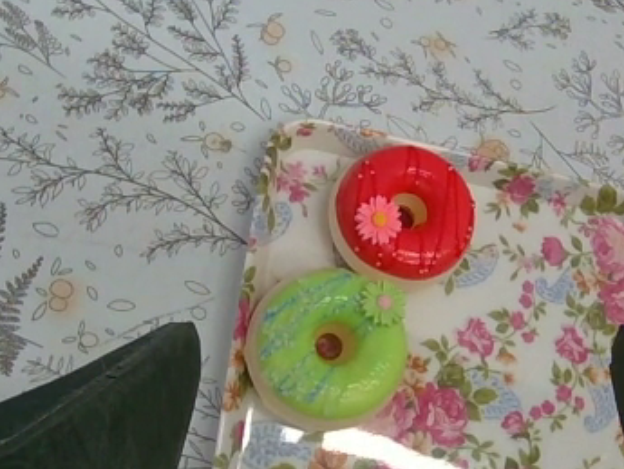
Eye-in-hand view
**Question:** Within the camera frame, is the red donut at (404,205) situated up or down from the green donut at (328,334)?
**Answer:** up

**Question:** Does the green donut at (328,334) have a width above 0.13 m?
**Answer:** no

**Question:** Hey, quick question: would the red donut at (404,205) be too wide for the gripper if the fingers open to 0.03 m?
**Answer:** yes

